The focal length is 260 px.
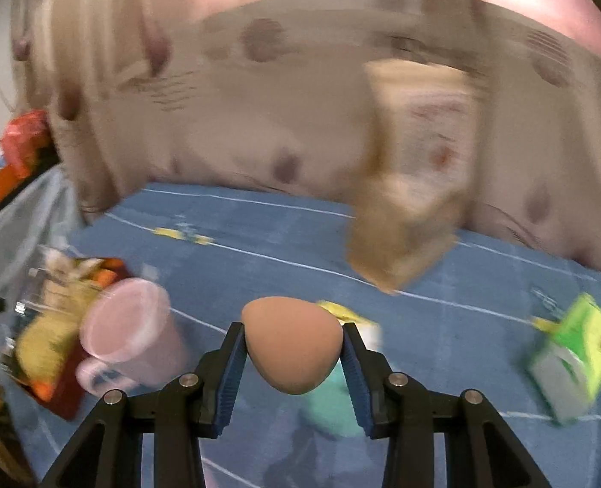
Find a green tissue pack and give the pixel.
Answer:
(577, 356)

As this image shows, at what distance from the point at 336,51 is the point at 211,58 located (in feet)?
0.68

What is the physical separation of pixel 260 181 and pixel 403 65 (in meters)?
0.35

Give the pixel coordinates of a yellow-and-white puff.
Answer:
(350,315)

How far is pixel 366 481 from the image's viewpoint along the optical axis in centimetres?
13.8

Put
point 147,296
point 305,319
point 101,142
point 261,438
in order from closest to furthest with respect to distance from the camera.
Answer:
point 305,319
point 261,438
point 147,296
point 101,142

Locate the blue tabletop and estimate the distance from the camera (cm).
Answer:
(277, 236), 38.7 cm

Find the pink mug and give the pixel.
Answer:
[127,330]

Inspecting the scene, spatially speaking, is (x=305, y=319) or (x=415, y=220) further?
(x=415, y=220)

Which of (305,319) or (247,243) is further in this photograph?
(247,243)

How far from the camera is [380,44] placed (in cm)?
26.2

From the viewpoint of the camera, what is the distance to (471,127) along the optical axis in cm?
25.5

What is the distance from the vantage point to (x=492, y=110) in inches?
9.68

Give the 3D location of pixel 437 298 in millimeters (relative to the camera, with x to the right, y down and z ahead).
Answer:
(162, 62, 276)

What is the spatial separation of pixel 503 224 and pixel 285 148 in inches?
15.24

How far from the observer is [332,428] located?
180 millimetres

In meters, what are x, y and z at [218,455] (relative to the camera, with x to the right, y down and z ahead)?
(-0.067, 0.175, 0.158)

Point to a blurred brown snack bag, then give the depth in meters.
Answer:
(414, 176), 0.231 meters

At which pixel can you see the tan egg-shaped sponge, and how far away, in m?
(292, 343), 0.102 m

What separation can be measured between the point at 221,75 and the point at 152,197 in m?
0.34

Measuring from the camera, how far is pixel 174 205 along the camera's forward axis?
50.0 centimetres

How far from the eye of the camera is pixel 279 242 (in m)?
0.38

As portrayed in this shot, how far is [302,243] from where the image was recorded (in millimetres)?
371
